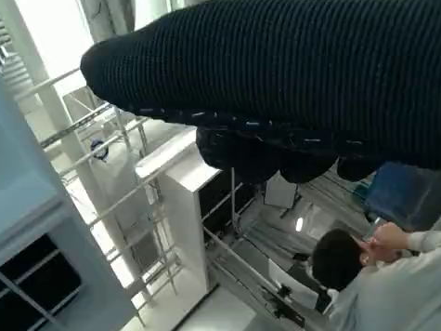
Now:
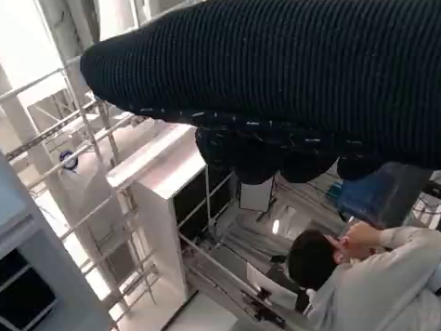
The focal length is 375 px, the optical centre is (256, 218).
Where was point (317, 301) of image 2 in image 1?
[340, 302]
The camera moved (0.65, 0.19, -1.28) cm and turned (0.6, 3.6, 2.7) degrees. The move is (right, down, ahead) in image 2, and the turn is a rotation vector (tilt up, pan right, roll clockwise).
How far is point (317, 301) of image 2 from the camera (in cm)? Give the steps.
Same point in image 1: (340, 302)
Lens distortion: small
Without the rotation = (340, 302) rotated by (-0.6, -3.6, -2.7) degrees = (320, 302)
Parallax in x = 320 - 317 = 3 px, too small to triangulate
Estimated depth ≈ 126.9 cm
